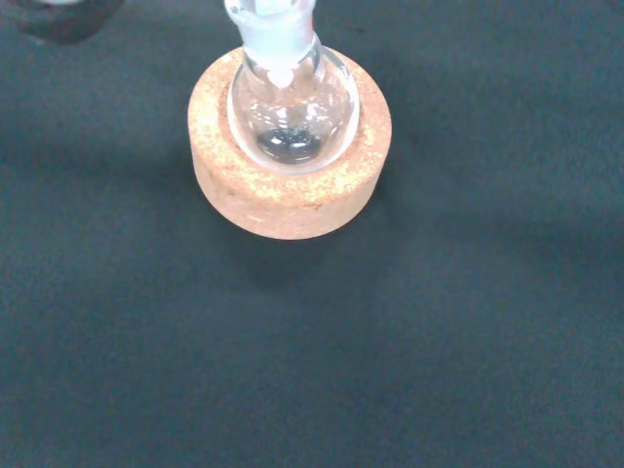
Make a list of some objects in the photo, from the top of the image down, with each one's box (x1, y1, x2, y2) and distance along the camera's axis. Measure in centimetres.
clear glass flask: [224, 0, 360, 174]; 20.2 cm
dark round object: [8, 0, 125, 45]; 26.0 cm
cork ring stand: [188, 48, 392, 240]; 20.4 cm

